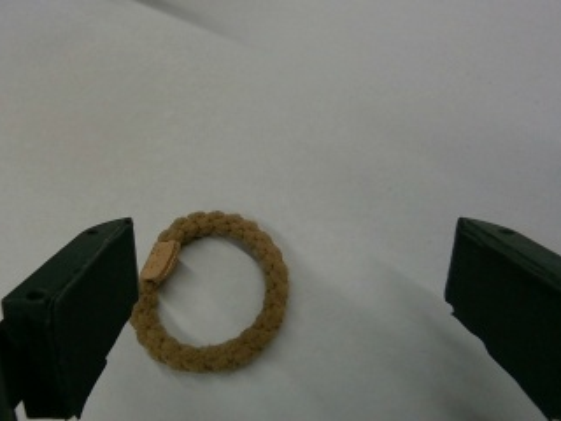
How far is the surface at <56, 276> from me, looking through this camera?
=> 6 cm
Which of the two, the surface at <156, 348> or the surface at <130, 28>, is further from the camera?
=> the surface at <130, 28>
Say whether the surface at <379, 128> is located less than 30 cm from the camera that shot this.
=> yes
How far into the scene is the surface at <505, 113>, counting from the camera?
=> 16 cm
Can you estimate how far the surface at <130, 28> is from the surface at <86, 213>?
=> 14 cm
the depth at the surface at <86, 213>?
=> 16 cm
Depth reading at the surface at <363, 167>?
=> 15 cm
